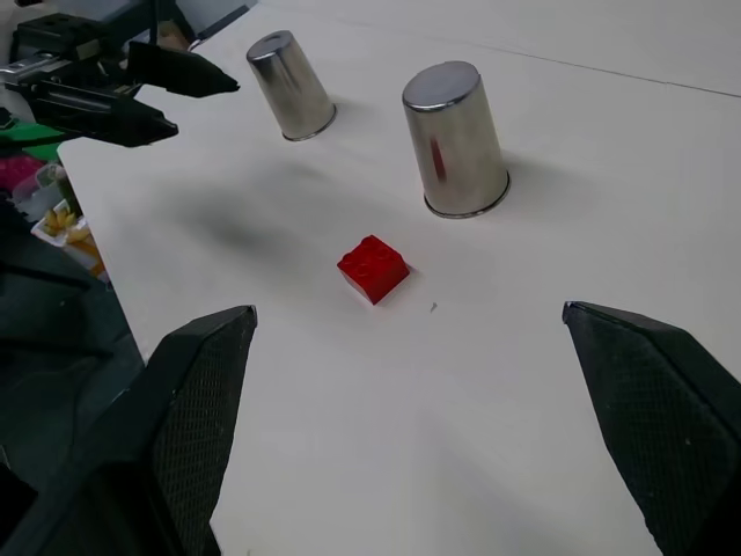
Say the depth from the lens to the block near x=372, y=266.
about 10.5 inches
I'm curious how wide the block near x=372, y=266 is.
about 1.3 inches
